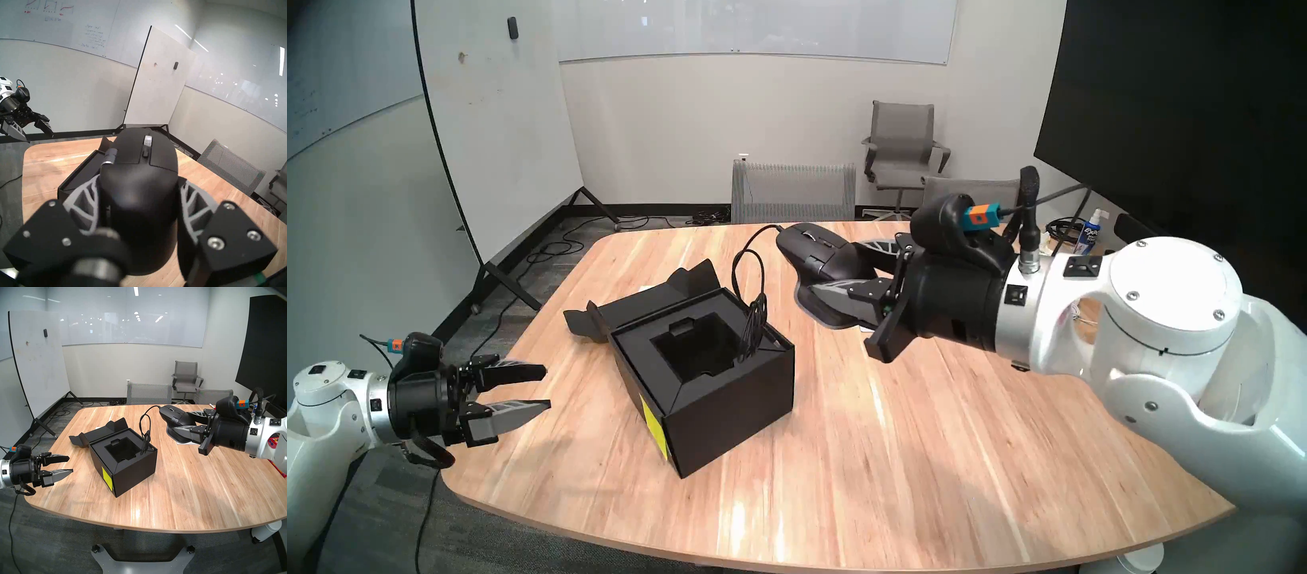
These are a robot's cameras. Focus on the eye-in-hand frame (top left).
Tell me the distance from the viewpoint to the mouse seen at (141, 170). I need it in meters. 0.098 meters.
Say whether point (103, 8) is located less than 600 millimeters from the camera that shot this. Nope.
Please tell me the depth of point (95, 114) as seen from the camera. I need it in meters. 2.141 meters.
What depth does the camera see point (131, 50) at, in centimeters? 192.7 centimeters.
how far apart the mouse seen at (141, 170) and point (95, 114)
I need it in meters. 2.224 meters.
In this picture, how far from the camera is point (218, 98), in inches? 95.5 inches.
